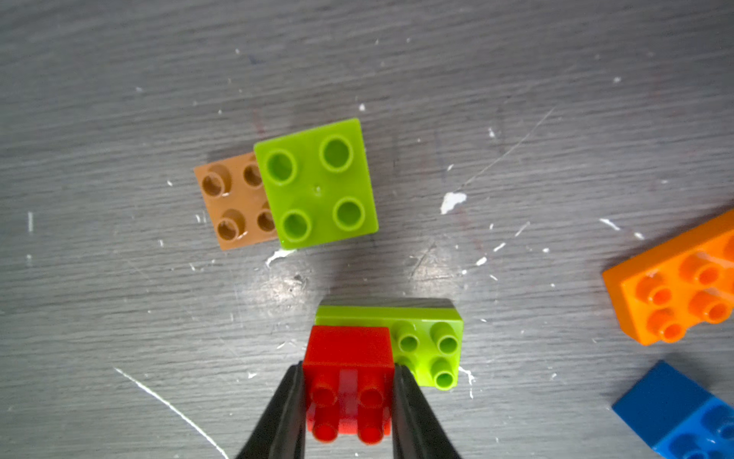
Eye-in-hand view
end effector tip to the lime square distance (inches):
2.7
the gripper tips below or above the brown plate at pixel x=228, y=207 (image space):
below
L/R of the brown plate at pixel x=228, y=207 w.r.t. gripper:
left
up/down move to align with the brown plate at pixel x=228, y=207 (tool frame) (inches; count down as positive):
-2.0
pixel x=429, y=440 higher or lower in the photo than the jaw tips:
lower
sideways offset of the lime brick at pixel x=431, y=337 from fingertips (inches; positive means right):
1.2
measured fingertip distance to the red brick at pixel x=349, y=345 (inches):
0.5
